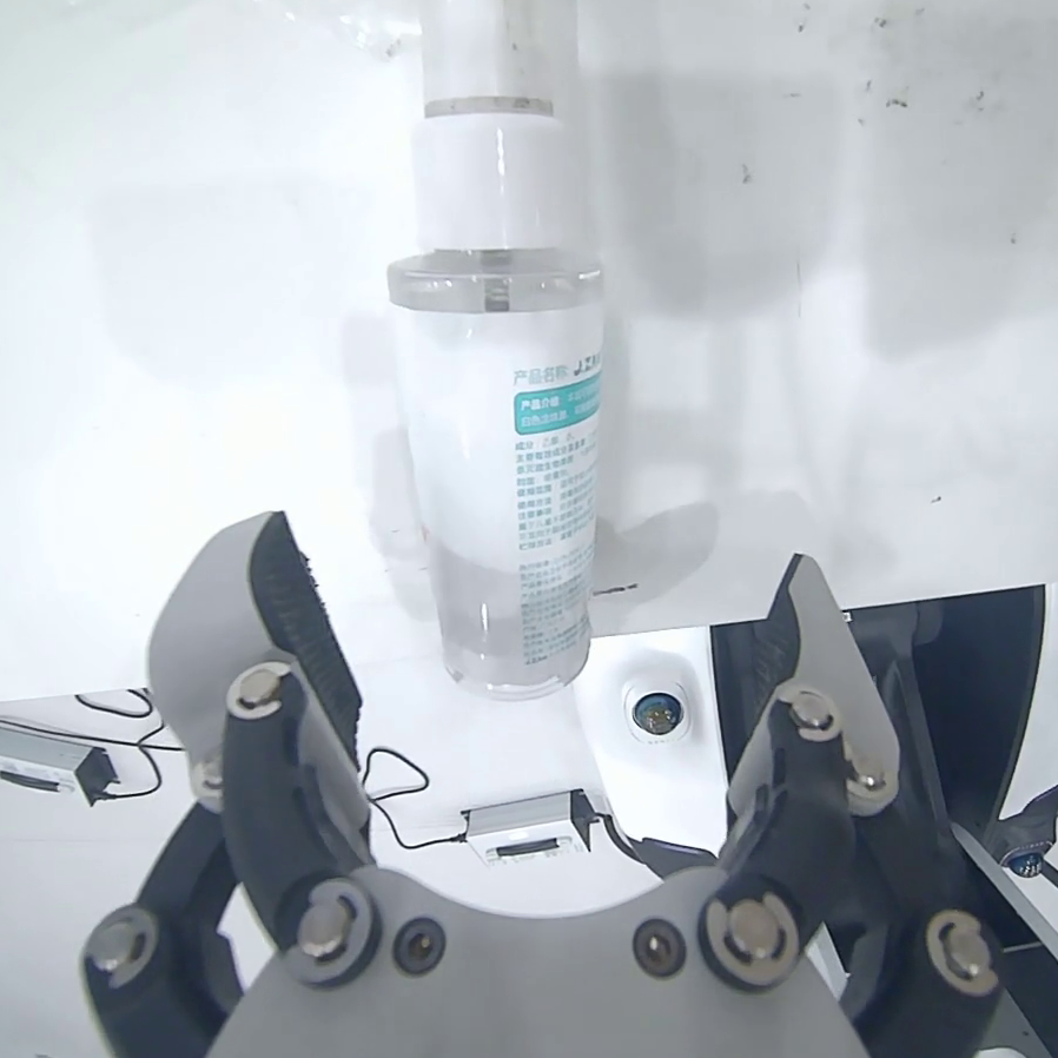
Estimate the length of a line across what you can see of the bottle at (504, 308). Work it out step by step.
Actual size ≈ 3.3 cm
Edges: (403, 313), (601, 305)
Apparent size = √((601 - 403)² + (313 - 305)²) = 198 px
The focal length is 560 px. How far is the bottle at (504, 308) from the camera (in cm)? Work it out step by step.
Distance = focal length × actual size / apparent size = 560 × 3.3 / 198 = 9.3 cm
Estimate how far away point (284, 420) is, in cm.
13.7
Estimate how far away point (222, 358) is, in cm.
12.9
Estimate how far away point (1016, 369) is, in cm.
12.5
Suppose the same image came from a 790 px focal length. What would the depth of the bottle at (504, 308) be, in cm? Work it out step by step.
Distance = focal length × actual size / apparent size = 790 × 3.3 / 198 = 13.2 cm
